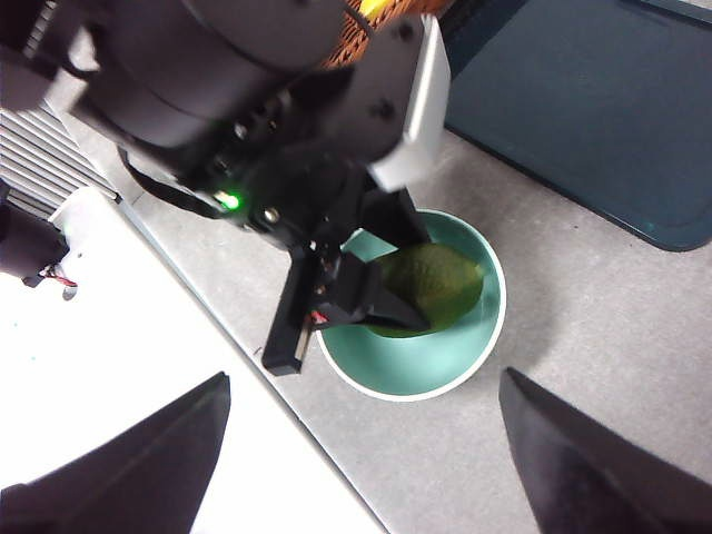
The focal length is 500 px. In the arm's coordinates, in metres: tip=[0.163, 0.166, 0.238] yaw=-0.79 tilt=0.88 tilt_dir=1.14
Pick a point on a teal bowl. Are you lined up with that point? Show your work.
Teal bowl: pixel (418, 367)
Where the gripper would land if lowered straight down: (502, 455)
Gap right in the image ≈ -0.045 m
Gap up in the image ≈ 0.053 m
Image right, in the arm's axes = (cos(yaw), sin(yaw)) = (cos(-0.79), sin(-0.79)) = (0.704, -0.710)
Image up, in the arm's axes = (-sin(yaw), cos(yaw)) = (0.710, 0.704)
Move = gap right × image right + gap up × image up = -0.045 × (0.704, -0.710) + 0.053 × (0.710, 0.704) = (0.006, 0.069) m
Target = tip + move = (0.163, 0.166) + (0.006, 0.069) = (0.169, 0.235) m
Length of the move = √(0.006² + 0.069²) = 0.069 m
Lined up (within 0.02 m)? 0.069 ≥ 0.02, so no
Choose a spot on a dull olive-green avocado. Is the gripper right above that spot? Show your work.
Dull olive-green avocado: pixel (434, 277)
Where the gripper would land if lowered straight down: (502, 455)
Gap right in the image ≈ -0.015 m
Gap up in the image ≈ 0.085 m
Image right, in the arm's axes = (cos(yaw), sin(yaw)) = (cos(-0.79), sin(-0.79)) = (0.704, -0.710)
Image up, in the arm's axes = (-sin(yaw), cos(yaw)) = (0.710, 0.704)
Move = gap right × image right + gap up × image up = -0.015 × (0.704, -0.710) + 0.085 × (0.710, 0.704) = (0.050, 0.070) m
Target = tip + move = (0.163, 0.166) + (0.050, 0.070) = (0.213, 0.236) m
Length of the move = √(0.050² + 0.070²) = 0.086 m
Lined up (within 0.02 m)? 0.086 ≥ 0.02, so no
